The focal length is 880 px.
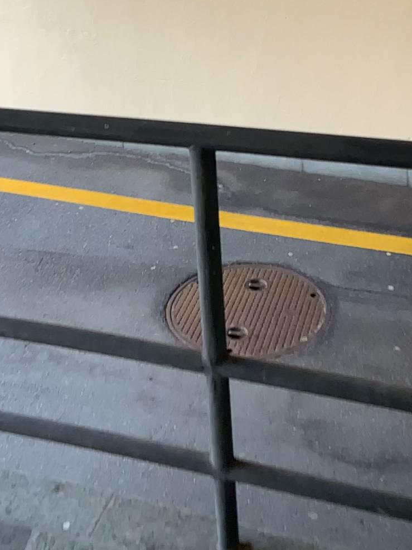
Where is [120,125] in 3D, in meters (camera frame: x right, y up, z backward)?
(-0.14, 0.24, -1.39)

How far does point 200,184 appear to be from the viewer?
4.48 feet

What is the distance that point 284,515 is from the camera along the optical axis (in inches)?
104

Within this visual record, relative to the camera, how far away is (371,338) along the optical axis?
12.7ft

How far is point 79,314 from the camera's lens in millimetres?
4234

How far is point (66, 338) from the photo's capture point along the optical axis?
5.37 ft

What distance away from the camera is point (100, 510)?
6.51 feet

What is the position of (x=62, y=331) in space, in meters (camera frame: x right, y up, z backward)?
(-0.27, -0.10, -1.66)

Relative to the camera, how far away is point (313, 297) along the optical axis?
4.20m

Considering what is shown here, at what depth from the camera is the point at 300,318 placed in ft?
13.3

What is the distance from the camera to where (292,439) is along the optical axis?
325cm

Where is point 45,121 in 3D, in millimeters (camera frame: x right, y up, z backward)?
(-268, 255, -1454)

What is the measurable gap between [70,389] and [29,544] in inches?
65.0
